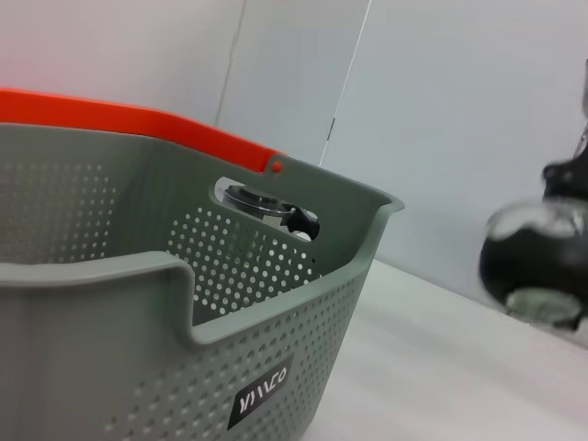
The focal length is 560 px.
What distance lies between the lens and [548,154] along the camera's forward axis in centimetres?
85.1

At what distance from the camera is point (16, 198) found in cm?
41.8

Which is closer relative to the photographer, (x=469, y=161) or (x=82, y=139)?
(x=82, y=139)

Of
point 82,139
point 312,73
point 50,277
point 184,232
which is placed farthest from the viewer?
point 312,73

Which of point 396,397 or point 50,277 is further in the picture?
point 396,397

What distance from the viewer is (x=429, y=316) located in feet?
2.58

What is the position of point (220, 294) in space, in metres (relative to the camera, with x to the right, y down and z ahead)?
(-0.063, 0.065, 0.514)

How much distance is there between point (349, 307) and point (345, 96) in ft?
2.18

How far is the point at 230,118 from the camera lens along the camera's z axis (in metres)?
0.70

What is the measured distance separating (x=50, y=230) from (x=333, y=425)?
11.06 inches

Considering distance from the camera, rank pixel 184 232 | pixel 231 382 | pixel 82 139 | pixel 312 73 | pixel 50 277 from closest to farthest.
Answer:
pixel 50 277 → pixel 231 382 → pixel 82 139 → pixel 184 232 → pixel 312 73

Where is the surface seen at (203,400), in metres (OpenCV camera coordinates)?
(-0.036, 0.075, 0.240)

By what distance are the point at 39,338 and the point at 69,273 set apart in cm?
2.1

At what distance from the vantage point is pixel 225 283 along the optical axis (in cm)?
51.1

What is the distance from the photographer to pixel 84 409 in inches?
6.99

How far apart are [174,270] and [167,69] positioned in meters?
0.43

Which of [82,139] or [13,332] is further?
[82,139]

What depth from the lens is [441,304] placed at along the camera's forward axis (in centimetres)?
85.2

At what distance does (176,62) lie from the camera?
1.888 ft

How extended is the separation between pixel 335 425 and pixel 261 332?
0.788ft

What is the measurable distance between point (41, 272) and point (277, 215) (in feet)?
1.62

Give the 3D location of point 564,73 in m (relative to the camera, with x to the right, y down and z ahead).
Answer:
(0.405, -0.221, 0.829)

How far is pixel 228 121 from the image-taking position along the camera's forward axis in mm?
695
